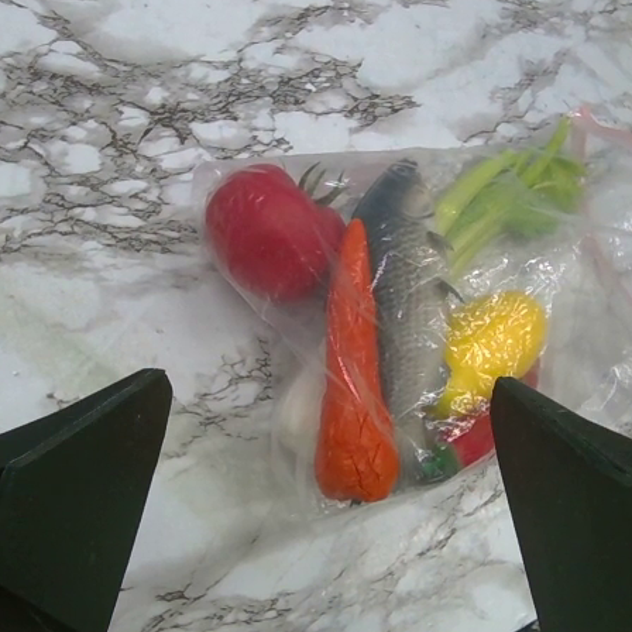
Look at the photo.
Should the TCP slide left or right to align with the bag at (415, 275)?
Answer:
Right
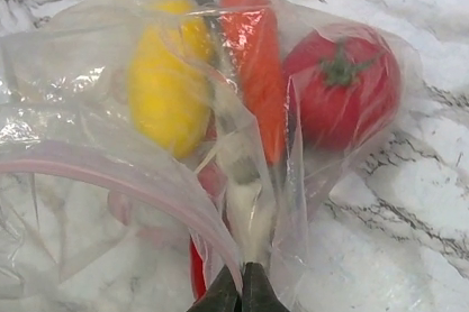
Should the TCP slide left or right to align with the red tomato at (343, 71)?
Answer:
Right
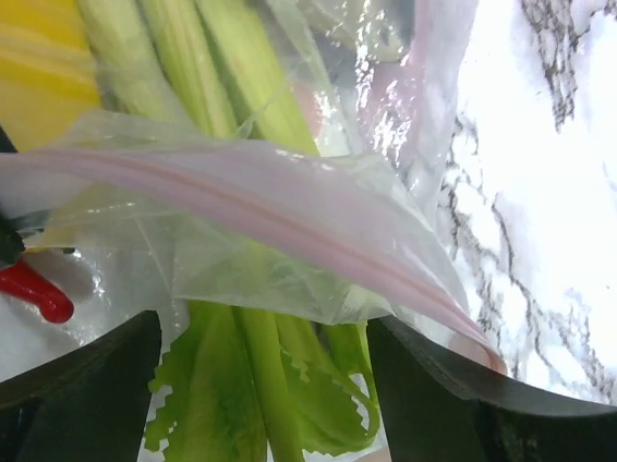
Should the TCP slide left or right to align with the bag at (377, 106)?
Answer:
Right
